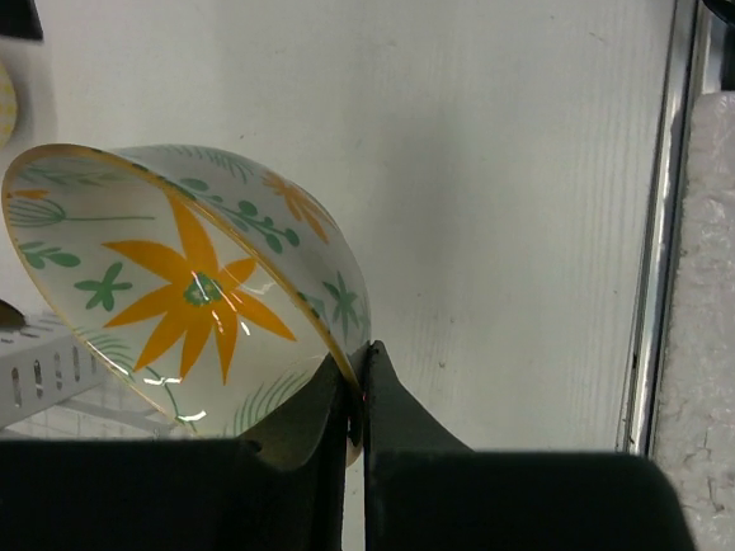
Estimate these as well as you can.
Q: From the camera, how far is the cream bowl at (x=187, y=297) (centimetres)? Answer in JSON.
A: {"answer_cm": 18.5}
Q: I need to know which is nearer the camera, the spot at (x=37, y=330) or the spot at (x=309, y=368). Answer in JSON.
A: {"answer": "spot at (x=309, y=368)"}
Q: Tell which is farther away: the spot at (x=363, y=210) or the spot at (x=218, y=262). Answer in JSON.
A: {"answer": "spot at (x=363, y=210)"}
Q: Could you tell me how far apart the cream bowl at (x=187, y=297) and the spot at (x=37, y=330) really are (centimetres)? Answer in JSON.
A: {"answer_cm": 27.2}
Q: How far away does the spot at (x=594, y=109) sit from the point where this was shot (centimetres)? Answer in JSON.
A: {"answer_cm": 28.4}
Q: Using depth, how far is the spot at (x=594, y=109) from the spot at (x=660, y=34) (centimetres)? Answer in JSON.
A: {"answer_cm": 5.0}
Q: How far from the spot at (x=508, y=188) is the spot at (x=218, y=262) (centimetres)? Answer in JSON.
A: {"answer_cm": 19.5}
